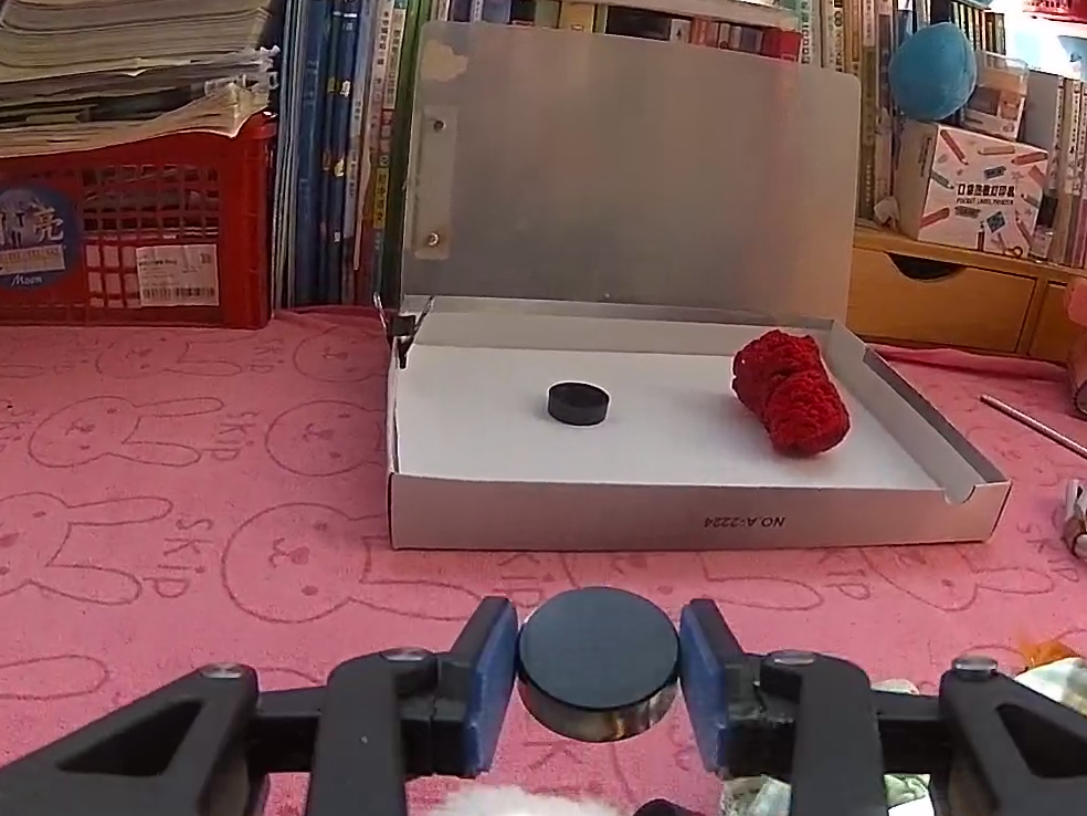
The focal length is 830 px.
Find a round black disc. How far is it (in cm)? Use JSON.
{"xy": [599, 667], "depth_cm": 12.8}
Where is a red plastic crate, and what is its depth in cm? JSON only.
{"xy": [61, 230], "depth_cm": 47.0}
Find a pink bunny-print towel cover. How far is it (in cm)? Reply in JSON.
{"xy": [83, 529], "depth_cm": 30.3}
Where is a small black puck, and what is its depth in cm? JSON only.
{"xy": [580, 401], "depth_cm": 45.0}
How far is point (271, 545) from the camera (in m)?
0.32
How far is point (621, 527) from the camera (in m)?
0.34
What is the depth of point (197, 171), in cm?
47.3
